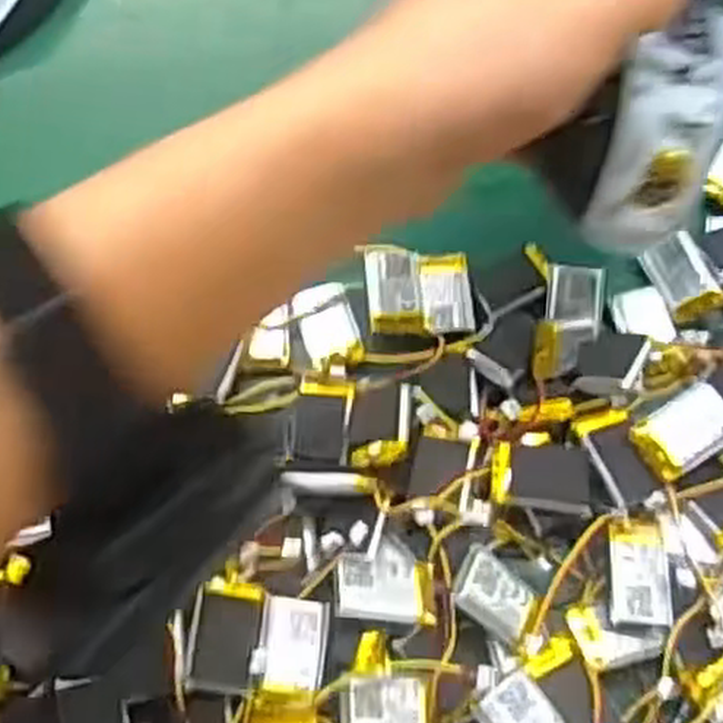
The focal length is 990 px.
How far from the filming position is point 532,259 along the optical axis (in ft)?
1.255

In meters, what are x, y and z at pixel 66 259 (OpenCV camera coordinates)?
(-0.060, -0.021, 0.196)

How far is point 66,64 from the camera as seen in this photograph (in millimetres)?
443

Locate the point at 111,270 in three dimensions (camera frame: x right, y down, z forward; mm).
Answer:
(-51, -19, 198)

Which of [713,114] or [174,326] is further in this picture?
[713,114]

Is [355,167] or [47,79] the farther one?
[47,79]

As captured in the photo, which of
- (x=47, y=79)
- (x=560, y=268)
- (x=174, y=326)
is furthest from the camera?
(x=47, y=79)

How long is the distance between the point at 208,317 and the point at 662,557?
0.184 m

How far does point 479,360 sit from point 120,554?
0.170 m

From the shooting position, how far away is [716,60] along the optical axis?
301mm

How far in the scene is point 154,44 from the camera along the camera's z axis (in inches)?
17.49

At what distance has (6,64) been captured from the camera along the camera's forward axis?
44.0cm

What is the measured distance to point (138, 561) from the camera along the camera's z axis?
228 mm

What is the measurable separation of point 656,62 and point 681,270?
4.14 inches

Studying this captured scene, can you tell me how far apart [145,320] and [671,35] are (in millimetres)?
187

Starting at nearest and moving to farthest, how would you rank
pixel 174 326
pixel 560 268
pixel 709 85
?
pixel 174 326
pixel 709 85
pixel 560 268

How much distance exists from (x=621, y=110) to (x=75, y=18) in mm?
280

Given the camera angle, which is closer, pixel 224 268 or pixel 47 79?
pixel 224 268

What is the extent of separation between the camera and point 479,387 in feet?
1.175

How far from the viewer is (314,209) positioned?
21.4 cm

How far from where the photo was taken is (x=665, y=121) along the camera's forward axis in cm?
29.6

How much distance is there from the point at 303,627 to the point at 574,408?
121 millimetres

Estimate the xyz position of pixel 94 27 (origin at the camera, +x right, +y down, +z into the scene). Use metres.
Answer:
(-0.126, -0.157, 0.446)
